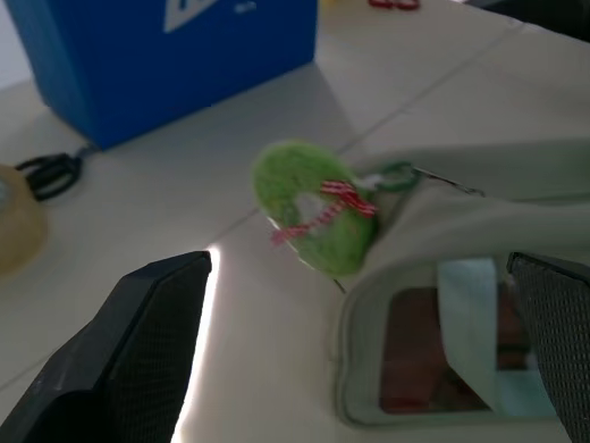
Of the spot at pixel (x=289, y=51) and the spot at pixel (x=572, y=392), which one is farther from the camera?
The spot at pixel (x=289, y=51)
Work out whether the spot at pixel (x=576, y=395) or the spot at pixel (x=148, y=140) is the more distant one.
The spot at pixel (x=148, y=140)
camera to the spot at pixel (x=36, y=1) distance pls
15.2 in
